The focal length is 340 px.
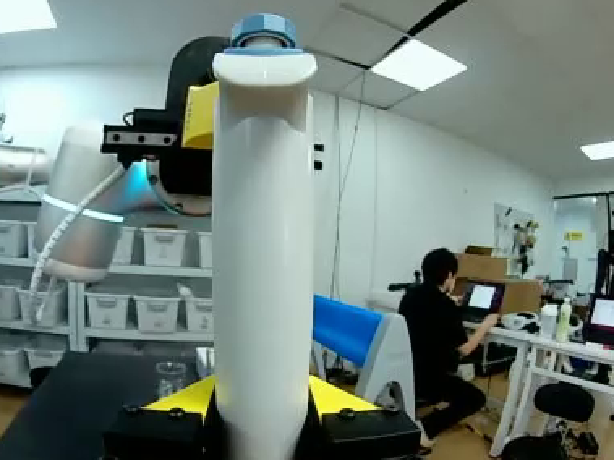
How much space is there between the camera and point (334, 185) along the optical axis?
3060 millimetres

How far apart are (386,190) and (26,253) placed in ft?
10.206

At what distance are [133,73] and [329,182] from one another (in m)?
1.965

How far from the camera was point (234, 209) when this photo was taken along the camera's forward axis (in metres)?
0.080

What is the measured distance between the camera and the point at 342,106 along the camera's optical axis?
3.173 m

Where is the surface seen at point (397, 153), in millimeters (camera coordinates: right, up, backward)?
(950, 800, -3413)

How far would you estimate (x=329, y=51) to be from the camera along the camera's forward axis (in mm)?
2391

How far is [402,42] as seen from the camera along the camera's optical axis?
2167 millimetres

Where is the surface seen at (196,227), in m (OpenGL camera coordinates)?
(-0.816, 0.025, -2.455)

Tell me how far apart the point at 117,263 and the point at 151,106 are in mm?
1364

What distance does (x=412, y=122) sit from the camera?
353.9cm

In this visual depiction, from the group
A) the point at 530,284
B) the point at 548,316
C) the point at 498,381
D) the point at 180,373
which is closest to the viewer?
the point at 180,373

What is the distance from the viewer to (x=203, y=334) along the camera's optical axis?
205.4 cm

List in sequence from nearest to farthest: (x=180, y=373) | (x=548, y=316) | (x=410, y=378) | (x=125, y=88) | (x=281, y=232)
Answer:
(x=281, y=232) < (x=410, y=378) < (x=180, y=373) < (x=548, y=316) < (x=125, y=88)

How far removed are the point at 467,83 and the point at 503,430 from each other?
2.663 m

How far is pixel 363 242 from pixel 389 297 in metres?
0.724

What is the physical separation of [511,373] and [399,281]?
153.9 cm

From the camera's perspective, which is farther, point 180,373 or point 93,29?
point 93,29

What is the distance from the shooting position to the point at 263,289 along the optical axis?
0.080m

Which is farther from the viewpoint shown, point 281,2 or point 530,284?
point 530,284

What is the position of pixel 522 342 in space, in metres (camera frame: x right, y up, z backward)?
(1.159, -0.557, -1.475)

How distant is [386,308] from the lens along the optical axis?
8.444ft

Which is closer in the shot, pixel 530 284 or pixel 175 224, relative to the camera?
pixel 175 224
